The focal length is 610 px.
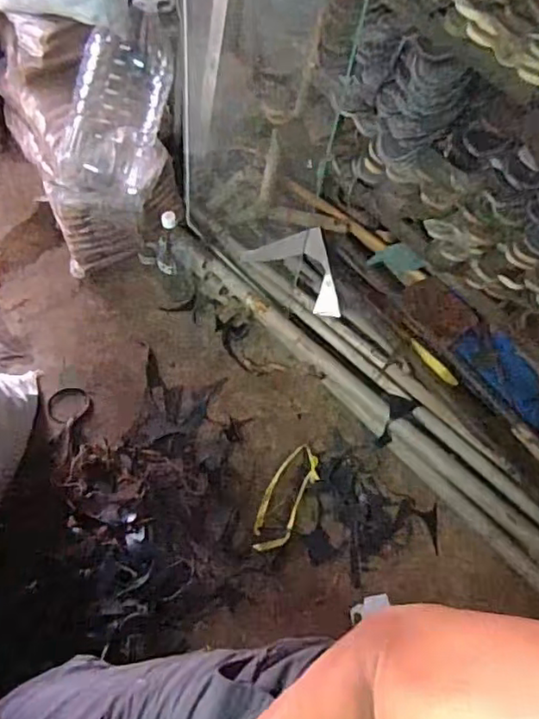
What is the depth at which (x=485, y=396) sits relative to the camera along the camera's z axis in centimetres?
129.6

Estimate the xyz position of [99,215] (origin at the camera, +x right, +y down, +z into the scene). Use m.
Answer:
(-0.399, -0.339, 1.401)

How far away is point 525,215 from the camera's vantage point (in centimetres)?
105.0

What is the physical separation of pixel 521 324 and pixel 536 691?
44.84 inches

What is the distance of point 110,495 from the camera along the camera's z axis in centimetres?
128.6

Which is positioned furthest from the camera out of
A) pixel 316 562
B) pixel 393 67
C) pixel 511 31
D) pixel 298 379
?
pixel 298 379

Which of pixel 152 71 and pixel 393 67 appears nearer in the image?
pixel 393 67

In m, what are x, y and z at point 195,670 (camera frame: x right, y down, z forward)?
(-0.069, 0.289, 0.563)

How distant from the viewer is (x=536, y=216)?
3.409 feet

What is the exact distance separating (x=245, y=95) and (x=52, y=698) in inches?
51.54

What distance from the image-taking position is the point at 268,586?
1250mm

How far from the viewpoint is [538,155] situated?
1003 mm

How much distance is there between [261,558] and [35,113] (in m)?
1.215

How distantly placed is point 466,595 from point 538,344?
1.751 feet

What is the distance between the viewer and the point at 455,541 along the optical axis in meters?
1.300

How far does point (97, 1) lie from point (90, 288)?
650 mm

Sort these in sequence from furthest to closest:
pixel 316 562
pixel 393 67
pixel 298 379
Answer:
pixel 298 379
pixel 316 562
pixel 393 67

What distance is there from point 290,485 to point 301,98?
2.911 feet

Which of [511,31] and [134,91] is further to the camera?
[134,91]

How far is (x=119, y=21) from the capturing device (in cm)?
129.9

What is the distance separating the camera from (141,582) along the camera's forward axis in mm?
1215

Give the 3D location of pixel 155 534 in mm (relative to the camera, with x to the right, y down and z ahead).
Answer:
(-238, 364, 1256)
